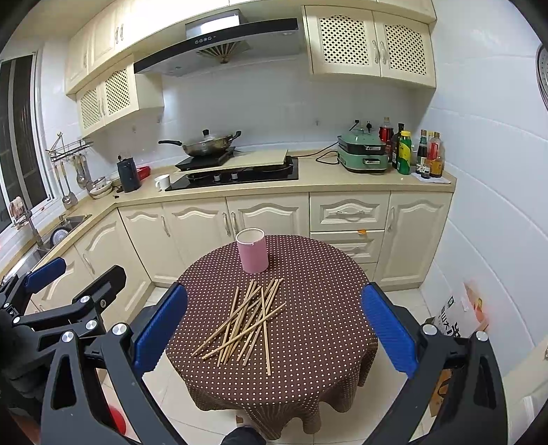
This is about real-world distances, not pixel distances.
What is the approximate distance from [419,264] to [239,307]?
1.186 meters

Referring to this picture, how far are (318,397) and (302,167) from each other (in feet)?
3.671

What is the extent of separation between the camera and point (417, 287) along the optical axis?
1217 mm

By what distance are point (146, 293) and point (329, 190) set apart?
4.815 ft

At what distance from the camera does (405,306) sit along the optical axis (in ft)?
3.702

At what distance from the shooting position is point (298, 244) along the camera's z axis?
2.263ft

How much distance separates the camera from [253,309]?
469mm

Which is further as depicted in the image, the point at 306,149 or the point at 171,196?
the point at 306,149

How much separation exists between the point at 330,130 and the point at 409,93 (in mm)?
696

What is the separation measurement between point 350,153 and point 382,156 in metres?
0.173

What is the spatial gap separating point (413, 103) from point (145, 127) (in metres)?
2.061

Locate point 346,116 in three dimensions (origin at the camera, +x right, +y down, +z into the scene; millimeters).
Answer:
(496, -720, 1279)

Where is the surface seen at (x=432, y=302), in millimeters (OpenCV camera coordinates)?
(1015, 511, 1029)

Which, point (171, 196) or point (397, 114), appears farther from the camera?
point (397, 114)

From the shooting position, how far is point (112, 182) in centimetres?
140.3

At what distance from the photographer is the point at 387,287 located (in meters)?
1.217

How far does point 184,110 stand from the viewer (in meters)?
1.342

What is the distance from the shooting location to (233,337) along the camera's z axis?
0.396 meters

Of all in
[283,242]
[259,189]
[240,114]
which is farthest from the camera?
[240,114]

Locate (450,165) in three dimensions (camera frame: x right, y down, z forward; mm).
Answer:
(974, -316, 863)

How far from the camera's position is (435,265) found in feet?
3.456

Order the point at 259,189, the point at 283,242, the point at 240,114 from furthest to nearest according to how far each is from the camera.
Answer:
the point at 240,114 → the point at 259,189 → the point at 283,242
